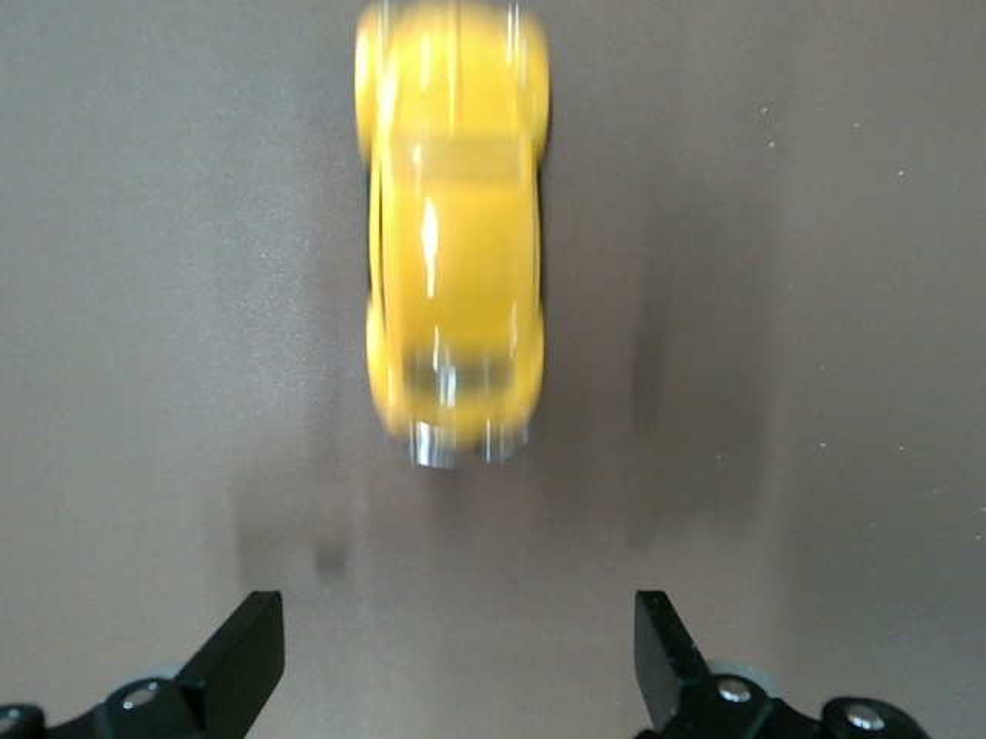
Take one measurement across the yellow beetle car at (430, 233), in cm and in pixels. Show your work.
Physical size ≈ 3.9 cm
Endpoints: (368, 233), (541, 233)
Apparent size = 541 - 368 = 173 px
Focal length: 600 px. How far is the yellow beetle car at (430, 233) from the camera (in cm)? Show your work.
Distance = focal length · physical size / apparent size = 600 · 3.9 / 173 = 13.5 cm
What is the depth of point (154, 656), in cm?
17.8
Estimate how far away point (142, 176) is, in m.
0.155
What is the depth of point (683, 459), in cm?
18.7
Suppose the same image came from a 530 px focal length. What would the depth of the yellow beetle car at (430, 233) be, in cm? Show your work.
Distance = focal length · physical size / apparent size = 530 · 3.9 / 173 = 11.9 cm
